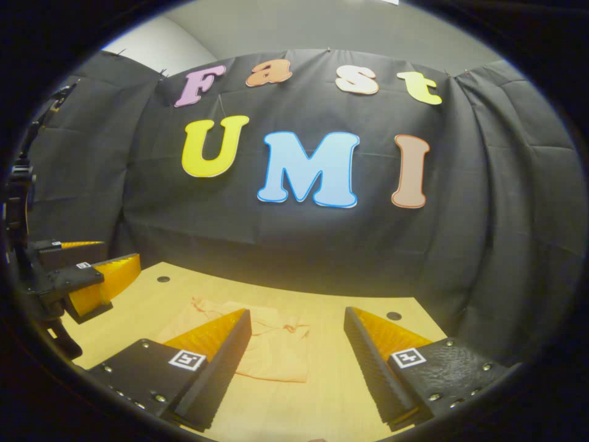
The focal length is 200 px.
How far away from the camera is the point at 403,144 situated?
1.979 feet

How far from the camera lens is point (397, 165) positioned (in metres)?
0.618

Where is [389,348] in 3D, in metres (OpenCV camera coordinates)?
(0.051, 0.078, 0.075)

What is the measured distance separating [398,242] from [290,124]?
0.652 meters

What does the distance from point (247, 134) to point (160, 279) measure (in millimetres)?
731

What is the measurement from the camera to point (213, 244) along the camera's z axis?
72.6 cm

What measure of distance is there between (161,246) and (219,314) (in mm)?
536

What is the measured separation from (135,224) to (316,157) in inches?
37.50

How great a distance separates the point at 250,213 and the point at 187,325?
0.481 meters

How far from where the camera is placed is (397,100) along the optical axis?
602 mm

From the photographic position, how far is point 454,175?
1.835 feet

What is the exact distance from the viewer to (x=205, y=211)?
2.404 feet

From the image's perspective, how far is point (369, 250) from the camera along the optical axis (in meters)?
0.652

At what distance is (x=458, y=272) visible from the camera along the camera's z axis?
0.558 m

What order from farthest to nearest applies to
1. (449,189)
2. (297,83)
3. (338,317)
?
1. (297,83)
2. (449,189)
3. (338,317)

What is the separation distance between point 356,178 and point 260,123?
18.19 inches

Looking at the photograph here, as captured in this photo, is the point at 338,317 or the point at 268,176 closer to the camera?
the point at 338,317

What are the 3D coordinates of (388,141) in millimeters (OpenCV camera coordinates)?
(350, -340, 621)

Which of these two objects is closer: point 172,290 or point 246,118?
point 172,290

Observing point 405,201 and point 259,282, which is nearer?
point 405,201

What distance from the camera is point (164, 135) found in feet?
2.519

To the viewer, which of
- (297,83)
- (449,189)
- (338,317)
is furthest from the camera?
(297,83)

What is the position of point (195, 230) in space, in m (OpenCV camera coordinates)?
(-0.407, 0.042, 0.736)
